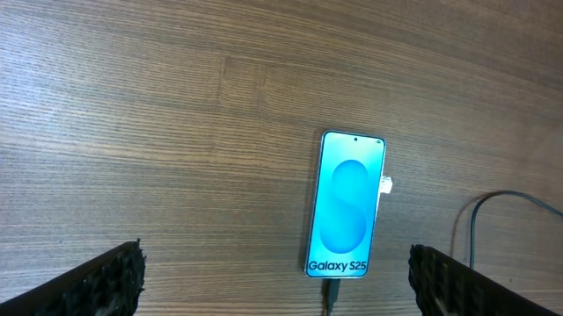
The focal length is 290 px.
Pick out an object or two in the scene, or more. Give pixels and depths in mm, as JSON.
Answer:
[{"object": "charger", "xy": [331, 298], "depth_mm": 293}, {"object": "phone", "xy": [346, 204], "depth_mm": 283}]

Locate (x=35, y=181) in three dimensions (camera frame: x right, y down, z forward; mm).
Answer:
(-189, 17, 217)

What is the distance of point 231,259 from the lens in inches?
10.37

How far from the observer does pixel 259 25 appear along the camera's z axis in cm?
25.6

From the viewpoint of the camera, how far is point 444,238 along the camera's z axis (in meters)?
0.332

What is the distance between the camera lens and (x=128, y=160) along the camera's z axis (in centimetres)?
23.4

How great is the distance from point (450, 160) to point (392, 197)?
87 mm

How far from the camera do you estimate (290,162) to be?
0.273 meters

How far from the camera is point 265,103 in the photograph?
0.262 m

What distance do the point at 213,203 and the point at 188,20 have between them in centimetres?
15.9

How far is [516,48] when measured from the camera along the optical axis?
1.126 ft

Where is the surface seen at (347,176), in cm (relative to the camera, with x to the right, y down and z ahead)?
(6.5, 1.7, 28.1)

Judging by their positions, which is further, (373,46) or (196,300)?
(373,46)

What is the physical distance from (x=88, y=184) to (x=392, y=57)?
30.7cm

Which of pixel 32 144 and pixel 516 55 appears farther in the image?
pixel 516 55

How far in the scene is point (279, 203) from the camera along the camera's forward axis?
0.894 feet

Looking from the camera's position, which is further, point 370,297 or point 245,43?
point 370,297

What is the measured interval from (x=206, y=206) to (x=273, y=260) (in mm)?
83
